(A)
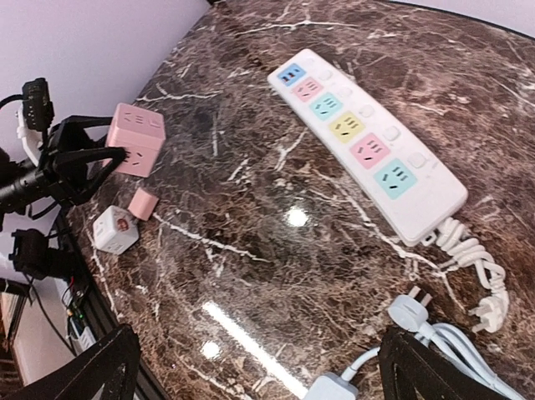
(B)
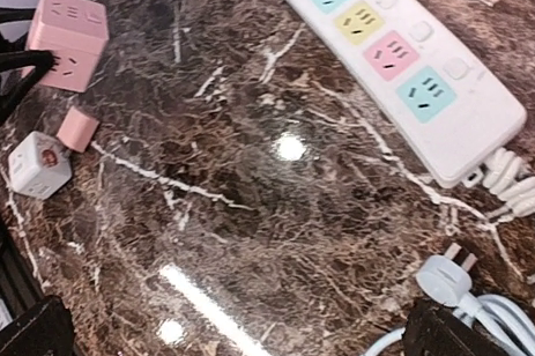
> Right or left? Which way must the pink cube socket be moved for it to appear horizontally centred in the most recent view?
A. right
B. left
A
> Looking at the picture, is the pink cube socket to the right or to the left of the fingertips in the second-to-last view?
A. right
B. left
B
